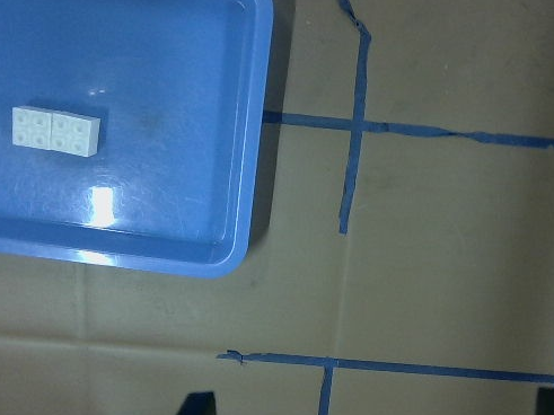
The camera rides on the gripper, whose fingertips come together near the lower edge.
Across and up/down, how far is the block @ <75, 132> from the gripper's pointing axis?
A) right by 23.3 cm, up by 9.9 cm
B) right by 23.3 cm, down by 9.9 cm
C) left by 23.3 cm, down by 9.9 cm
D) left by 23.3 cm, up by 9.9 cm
D)
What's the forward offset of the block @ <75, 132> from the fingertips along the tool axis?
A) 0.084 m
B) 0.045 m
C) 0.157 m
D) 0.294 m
D)
